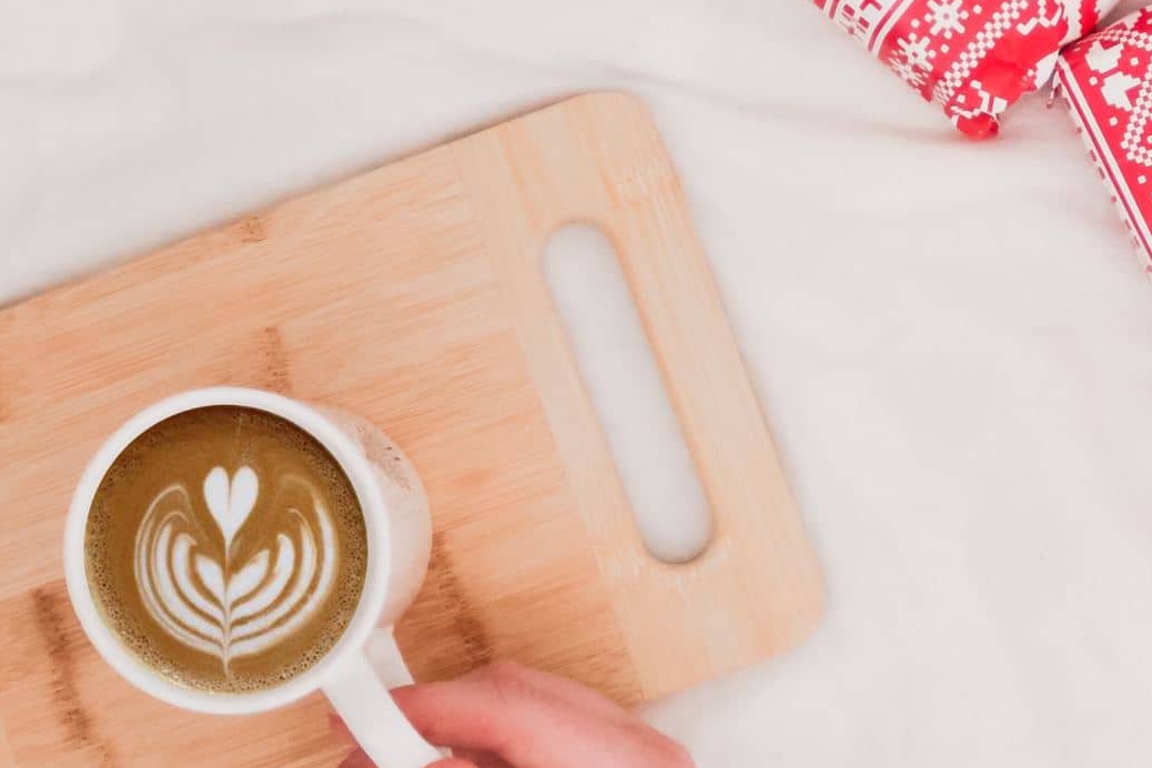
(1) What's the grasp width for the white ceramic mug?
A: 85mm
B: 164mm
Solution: A
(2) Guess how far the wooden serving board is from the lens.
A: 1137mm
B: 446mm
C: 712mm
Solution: C
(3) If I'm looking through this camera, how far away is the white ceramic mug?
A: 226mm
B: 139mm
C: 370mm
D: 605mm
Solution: D
